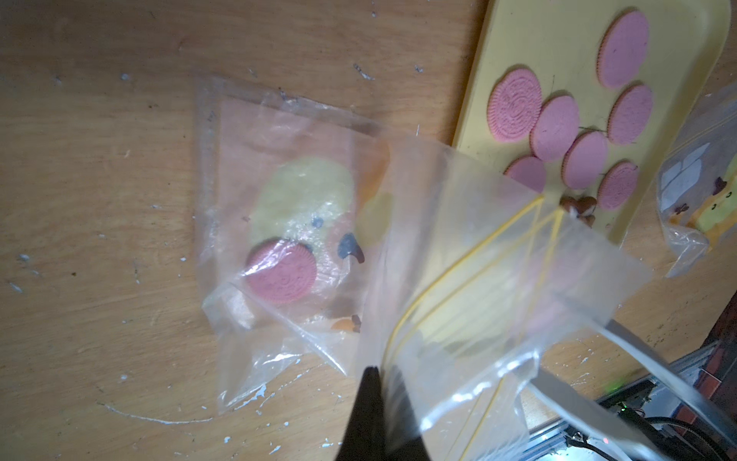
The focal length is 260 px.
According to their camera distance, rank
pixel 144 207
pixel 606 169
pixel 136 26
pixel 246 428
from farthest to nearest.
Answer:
pixel 606 169, pixel 246 428, pixel 144 207, pixel 136 26

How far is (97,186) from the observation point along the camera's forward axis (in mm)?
123

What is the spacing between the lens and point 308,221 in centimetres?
16.3

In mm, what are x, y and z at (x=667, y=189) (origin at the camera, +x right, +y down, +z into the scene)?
(323, -45, 285)

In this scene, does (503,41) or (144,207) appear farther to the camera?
(503,41)

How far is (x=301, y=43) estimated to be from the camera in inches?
5.05

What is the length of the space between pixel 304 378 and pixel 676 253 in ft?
1.631

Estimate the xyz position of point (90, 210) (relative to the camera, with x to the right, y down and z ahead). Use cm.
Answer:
(-13.9, -1.0, 12.5)

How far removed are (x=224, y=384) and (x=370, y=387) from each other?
6.51 inches

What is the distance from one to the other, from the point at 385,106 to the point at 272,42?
65 mm

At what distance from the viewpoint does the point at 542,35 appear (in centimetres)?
16.7

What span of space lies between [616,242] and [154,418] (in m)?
0.457

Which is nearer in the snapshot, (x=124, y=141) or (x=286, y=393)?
(x=124, y=141)

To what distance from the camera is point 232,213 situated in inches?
5.78

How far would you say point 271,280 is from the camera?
0.558 ft

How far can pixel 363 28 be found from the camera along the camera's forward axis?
0.441ft

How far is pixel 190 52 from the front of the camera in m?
0.116

